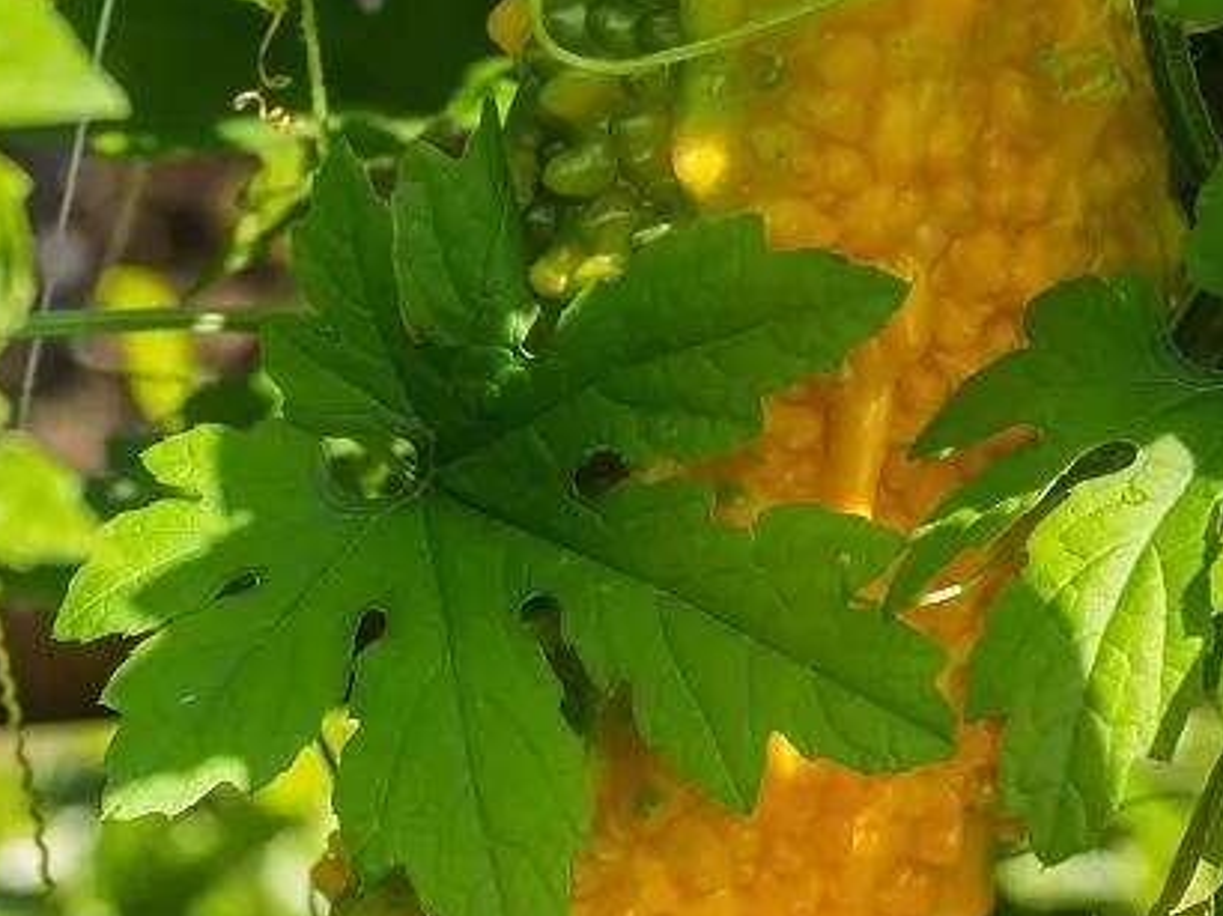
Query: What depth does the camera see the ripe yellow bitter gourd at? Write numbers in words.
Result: forty-nine centimetres
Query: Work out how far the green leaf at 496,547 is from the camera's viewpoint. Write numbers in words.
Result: forty-nine centimetres
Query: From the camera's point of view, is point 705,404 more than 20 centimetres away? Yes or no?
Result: yes
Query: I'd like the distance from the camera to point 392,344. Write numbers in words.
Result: fifty centimetres
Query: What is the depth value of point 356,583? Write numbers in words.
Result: forty-eight centimetres
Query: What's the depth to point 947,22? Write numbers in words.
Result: forty-nine centimetres
